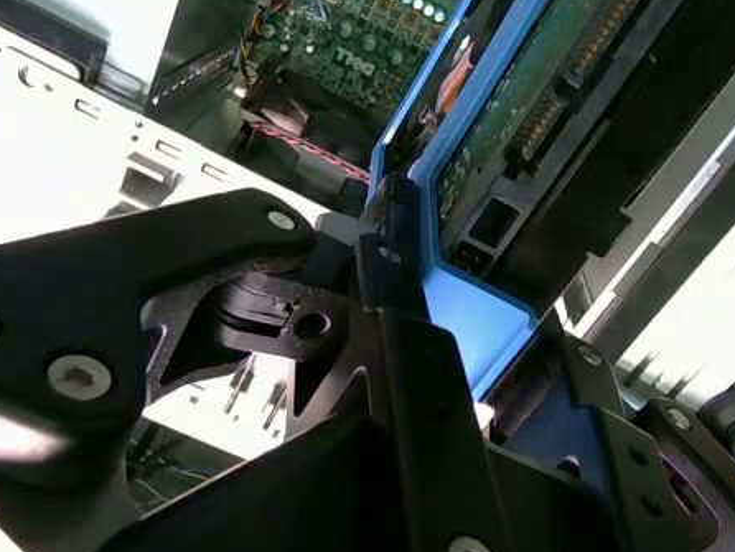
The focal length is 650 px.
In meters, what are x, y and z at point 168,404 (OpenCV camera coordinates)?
(-0.181, 0.118, 0.606)

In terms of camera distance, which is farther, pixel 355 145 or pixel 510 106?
pixel 355 145

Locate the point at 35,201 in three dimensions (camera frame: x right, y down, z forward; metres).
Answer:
(-0.256, -0.057, 0.519)

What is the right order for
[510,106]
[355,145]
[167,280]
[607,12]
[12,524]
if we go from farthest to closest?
[355,145] > [510,106] > [607,12] > [167,280] > [12,524]

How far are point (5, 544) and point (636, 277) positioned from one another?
0.290 meters

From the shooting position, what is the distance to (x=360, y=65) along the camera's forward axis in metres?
0.423

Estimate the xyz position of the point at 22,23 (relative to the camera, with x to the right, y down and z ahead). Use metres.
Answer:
(-0.146, -0.107, 0.286)

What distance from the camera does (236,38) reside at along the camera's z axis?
41.2cm

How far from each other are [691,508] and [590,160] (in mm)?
66

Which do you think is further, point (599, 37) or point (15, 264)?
point (599, 37)

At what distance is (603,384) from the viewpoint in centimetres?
11.9

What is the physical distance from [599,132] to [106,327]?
0.093 meters

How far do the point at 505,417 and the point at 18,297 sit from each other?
0.293ft

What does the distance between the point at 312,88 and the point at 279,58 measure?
0.073 metres

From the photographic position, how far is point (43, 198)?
517 mm

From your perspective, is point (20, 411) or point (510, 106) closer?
point (20, 411)

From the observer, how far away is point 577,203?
128 mm

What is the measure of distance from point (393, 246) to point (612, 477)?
0.183 feet

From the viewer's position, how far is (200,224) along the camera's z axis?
10.1 centimetres

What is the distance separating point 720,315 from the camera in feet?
1.614

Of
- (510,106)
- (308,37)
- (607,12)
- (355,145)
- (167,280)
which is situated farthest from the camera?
(308,37)

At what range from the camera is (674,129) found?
0.119 m

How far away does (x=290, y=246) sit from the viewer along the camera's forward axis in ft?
0.352
